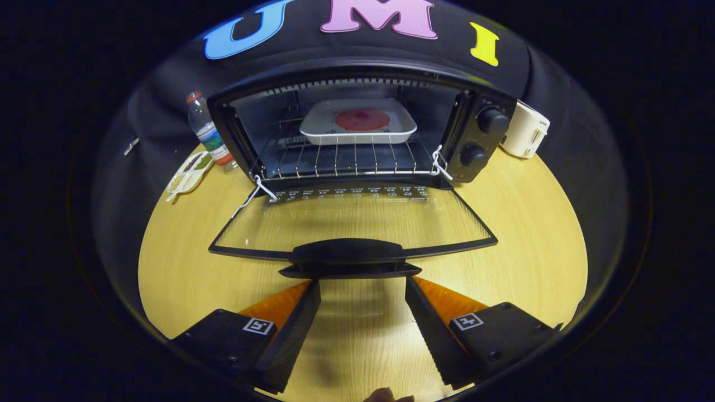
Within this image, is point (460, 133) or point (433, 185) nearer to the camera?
point (460, 133)

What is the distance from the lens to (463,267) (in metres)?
0.189

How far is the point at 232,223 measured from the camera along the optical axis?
0.734 ft

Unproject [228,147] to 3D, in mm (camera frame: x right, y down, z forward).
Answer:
(-161, -85, 165)

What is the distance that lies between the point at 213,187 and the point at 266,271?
0.234 metres

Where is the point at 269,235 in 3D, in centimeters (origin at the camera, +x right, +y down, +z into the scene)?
(-12.1, 4.0, 21.5)

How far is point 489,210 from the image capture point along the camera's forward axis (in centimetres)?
23.3

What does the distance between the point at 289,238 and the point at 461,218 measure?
23.0 centimetres

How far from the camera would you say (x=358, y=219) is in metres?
0.226

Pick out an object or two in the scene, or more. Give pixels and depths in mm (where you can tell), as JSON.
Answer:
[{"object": "wooden table", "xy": [530, 240]}, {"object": "white appliance", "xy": [525, 130]}, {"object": "plastic water bottle", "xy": [208, 132]}, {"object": "white tray", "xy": [359, 123], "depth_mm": 210}, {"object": "wire rack", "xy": [346, 158]}]

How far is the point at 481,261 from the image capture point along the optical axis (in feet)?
0.625

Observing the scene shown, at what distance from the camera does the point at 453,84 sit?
122 mm

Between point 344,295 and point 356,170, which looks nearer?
point 344,295

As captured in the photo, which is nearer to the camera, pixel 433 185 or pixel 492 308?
pixel 492 308

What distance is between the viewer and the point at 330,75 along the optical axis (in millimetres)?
116

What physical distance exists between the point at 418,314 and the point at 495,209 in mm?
231

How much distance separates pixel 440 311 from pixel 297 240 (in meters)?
0.181

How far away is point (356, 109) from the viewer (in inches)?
9.13
